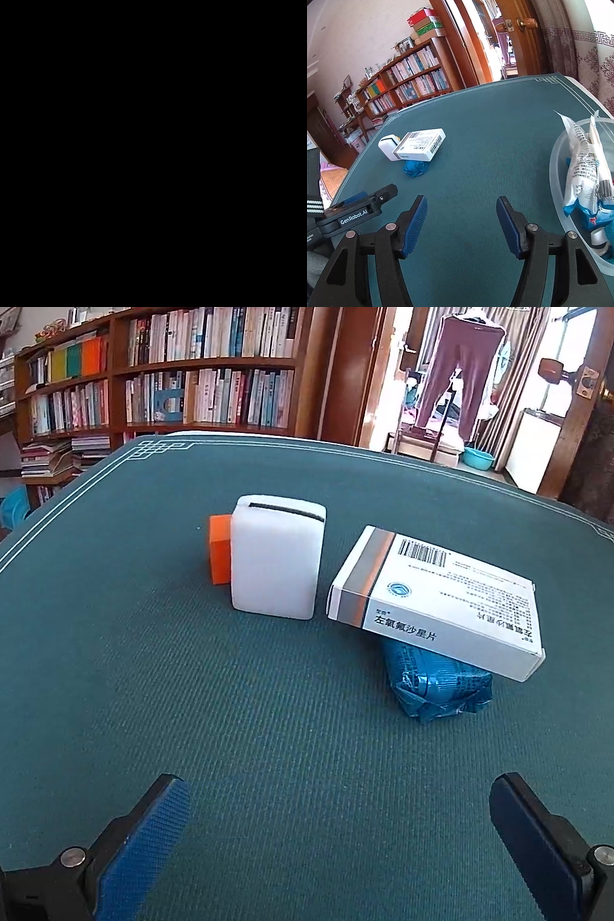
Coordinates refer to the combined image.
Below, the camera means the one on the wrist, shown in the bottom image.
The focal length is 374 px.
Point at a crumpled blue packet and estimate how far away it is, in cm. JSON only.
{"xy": [437, 689], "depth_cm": 16.3}
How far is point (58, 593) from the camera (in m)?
0.193
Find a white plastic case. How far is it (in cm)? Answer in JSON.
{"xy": [279, 561], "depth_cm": 17.4}
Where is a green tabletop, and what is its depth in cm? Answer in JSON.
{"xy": [279, 728], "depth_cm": 16.0}
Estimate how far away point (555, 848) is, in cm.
7.1
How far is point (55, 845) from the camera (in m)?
0.105
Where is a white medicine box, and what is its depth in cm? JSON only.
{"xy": [439, 601], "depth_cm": 16.4}
